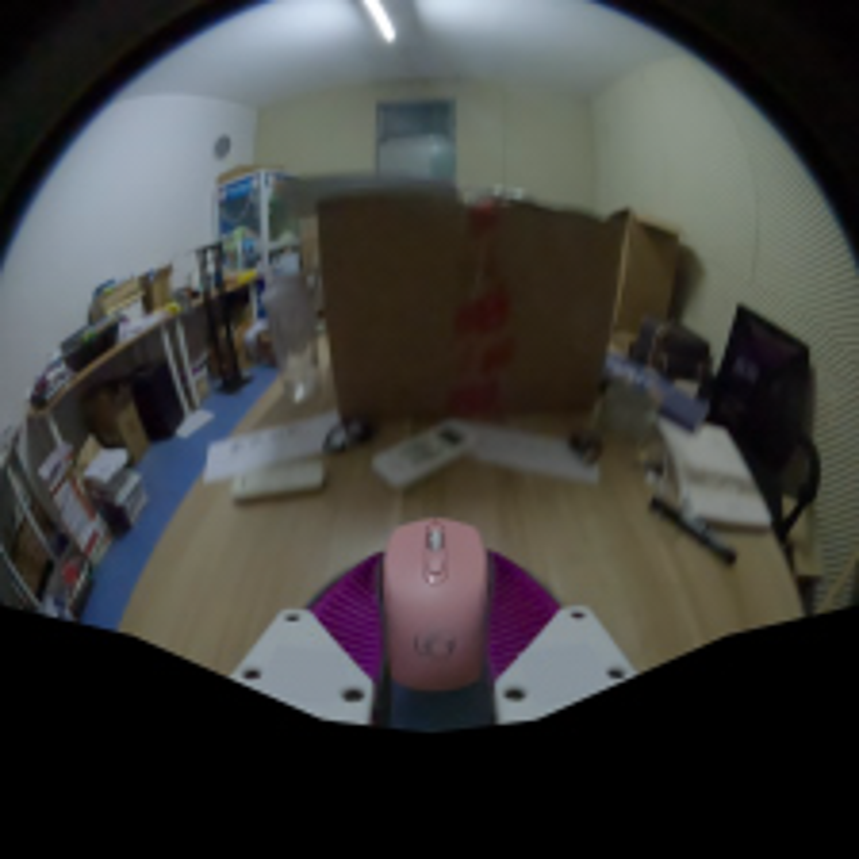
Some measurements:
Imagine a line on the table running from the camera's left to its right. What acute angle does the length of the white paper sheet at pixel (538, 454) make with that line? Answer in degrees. 26
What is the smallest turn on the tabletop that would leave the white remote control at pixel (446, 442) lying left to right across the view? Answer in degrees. 40
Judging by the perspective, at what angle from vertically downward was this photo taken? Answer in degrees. 56
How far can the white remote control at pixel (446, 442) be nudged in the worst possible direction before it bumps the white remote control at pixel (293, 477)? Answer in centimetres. 6
